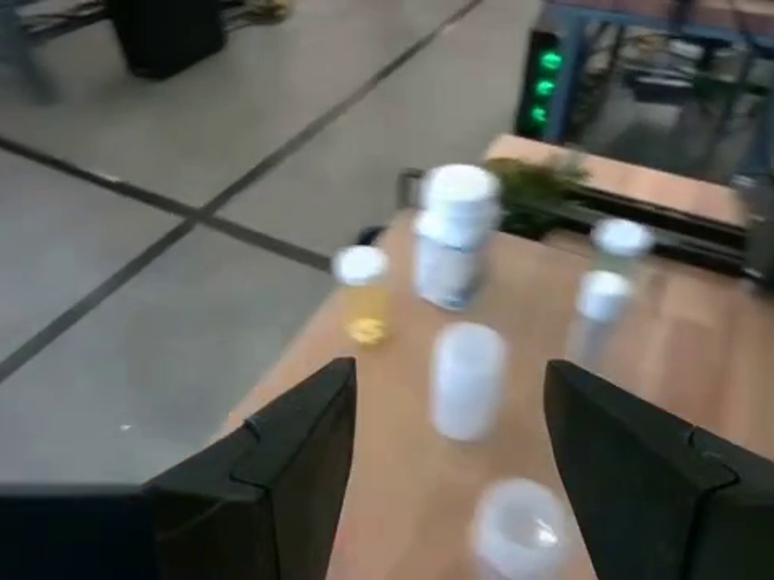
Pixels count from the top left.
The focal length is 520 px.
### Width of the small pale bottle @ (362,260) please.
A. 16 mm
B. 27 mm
B

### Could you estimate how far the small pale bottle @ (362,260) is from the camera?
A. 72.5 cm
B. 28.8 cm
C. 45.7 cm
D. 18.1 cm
B

